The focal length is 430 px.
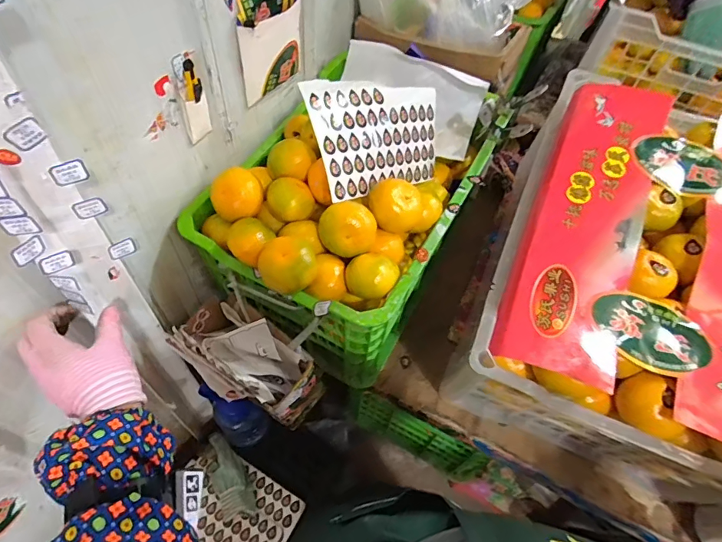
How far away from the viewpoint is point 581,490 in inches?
24.70

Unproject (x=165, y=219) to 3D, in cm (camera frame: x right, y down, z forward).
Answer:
(-26.4, -6.9, 55.8)

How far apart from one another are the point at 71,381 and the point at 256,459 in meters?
0.560

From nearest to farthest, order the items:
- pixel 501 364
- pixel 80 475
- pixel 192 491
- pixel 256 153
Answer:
pixel 80 475 < pixel 192 491 < pixel 501 364 < pixel 256 153

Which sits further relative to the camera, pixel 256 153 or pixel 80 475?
pixel 256 153

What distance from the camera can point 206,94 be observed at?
20.27 inches

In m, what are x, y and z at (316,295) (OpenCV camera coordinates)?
(-0.058, 0.030, 0.543)

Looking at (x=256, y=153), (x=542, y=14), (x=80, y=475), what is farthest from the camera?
(x=542, y=14)

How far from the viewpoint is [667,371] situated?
495 mm

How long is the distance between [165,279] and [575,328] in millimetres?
535

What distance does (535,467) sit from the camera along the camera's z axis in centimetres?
64.1

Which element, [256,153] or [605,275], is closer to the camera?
[605,275]

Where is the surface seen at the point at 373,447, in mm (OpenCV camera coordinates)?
(31, 527, 1308)

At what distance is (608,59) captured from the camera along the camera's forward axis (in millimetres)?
839

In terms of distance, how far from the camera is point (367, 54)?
68.7cm

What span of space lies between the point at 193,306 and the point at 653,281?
2.137 ft

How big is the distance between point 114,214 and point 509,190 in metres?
0.681

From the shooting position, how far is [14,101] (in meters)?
0.293

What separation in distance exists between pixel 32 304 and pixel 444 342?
582 mm

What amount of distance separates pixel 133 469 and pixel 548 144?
0.677 m

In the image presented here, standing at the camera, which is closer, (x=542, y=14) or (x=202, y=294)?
(x=202, y=294)

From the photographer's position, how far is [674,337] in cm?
51.1

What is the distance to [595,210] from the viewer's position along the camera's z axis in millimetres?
573
